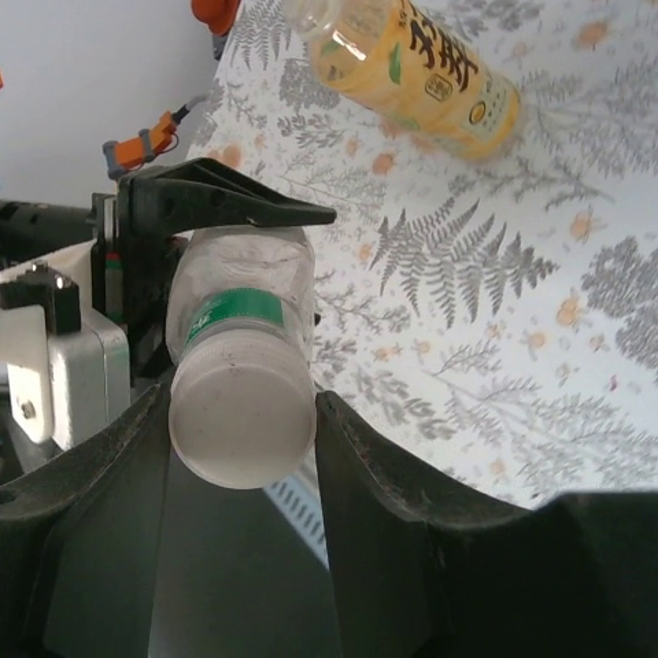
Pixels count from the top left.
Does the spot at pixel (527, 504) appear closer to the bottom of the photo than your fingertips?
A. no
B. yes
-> B. yes
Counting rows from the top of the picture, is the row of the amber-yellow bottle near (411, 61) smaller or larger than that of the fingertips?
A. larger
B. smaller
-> B. smaller
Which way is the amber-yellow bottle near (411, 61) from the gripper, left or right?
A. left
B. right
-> B. right
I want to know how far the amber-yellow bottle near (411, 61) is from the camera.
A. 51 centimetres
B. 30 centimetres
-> B. 30 centimetres
